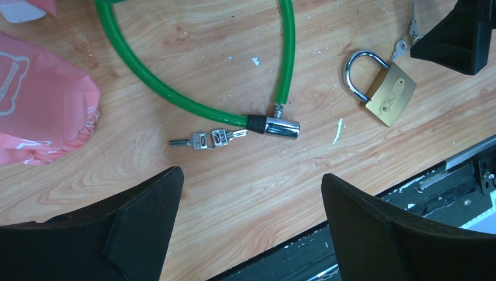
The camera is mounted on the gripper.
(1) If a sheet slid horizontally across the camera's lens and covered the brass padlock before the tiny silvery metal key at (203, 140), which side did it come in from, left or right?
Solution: right
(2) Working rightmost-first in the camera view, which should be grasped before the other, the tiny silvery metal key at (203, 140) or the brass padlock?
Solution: the brass padlock
